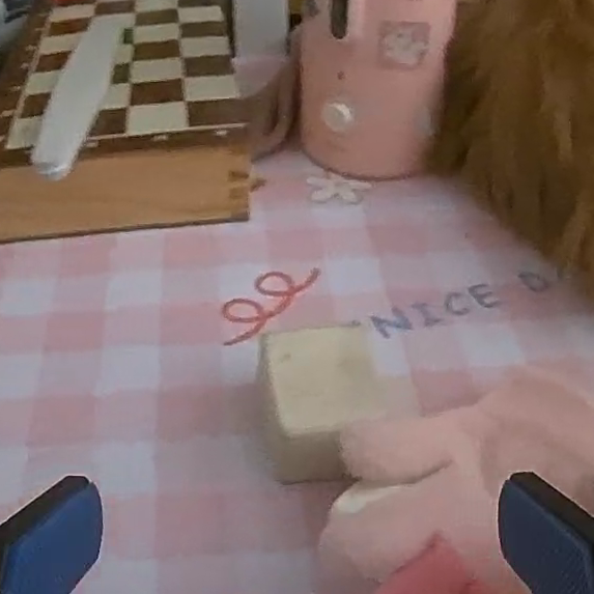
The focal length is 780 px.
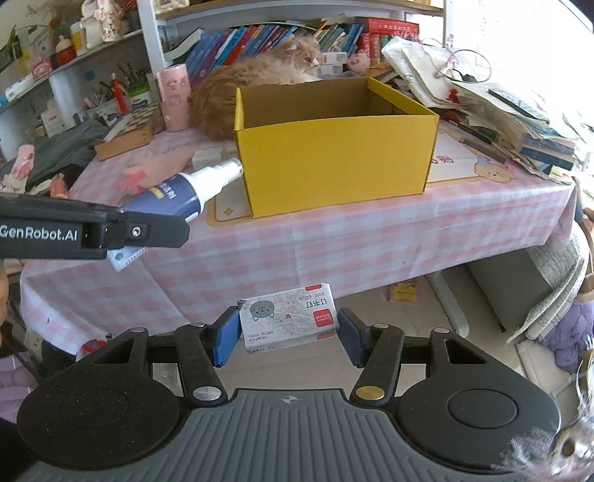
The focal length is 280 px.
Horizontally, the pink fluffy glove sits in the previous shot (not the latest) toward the right.
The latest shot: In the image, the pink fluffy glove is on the left.
